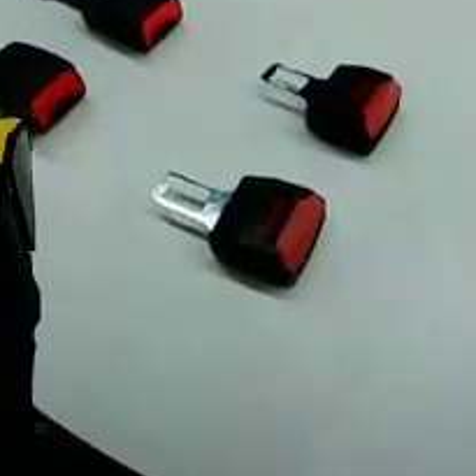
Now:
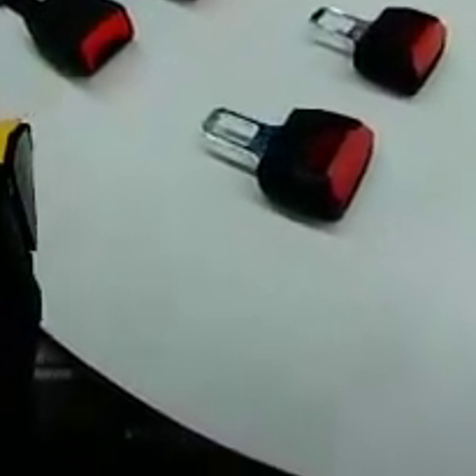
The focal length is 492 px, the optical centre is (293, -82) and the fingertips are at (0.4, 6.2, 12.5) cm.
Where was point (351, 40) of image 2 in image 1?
[304, 99]
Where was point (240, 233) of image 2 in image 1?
[192, 300]
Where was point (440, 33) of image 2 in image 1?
[393, 92]
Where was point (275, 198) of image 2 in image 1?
[227, 264]
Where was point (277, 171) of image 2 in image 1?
[228, 239]
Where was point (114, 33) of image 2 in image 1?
[65, 92]
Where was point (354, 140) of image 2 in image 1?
[304, 209]
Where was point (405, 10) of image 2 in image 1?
[357, 68]
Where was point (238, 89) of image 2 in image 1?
[189, 151]
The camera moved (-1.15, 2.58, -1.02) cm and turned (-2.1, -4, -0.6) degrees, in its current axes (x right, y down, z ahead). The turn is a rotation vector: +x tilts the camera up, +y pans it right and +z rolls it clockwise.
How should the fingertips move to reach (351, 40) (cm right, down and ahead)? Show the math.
In image 1: (304, 99)
Lens distortion: too large to triangulate
Depth ≈ 32.0 cm
Right of the camera ≈ 3.9 cm
Down from the camera ≈ 8.2 cm
From the fingertips = (right, down, depth) − fingertips = (3.9, 8.2, 32.0) − (0.4, 6.2, 12.5) = (3.5, 2.0, 19.5) cm
Between the fingers? no
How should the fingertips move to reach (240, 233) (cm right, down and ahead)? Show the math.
In image 1: (192, 300)
Lens distortion: too large to triangulate
Depth ≈ 20.9 cm
Right of the camera ≈ -2.6 cm
Down from the camera ≈ 15.8 cm
From the fingertips = (right, down, depth) − fingertips = (-2.6, 15.8, 20.9) − (0.4, 6.2, 12.5) = (-3.0, 9.6, 8.4) cm
Between the fingers? no
